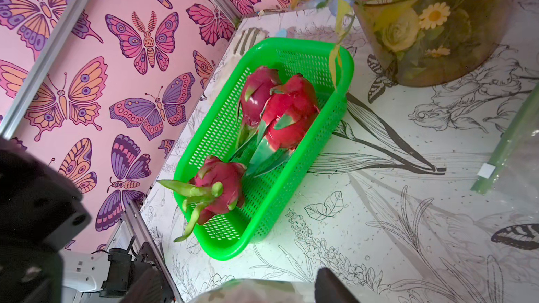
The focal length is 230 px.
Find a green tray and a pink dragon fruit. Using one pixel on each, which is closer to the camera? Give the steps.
Green tray: at (229, 231), depth: about 44.6 cm
Pink dragon fruit: at (291, 111), depth: about 37.0 cm
Compare the depths: 37.0 < 44.6
Closer: pink dragon fruit
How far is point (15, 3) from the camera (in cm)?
54.1
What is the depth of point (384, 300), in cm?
28.8
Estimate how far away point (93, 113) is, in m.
0.70
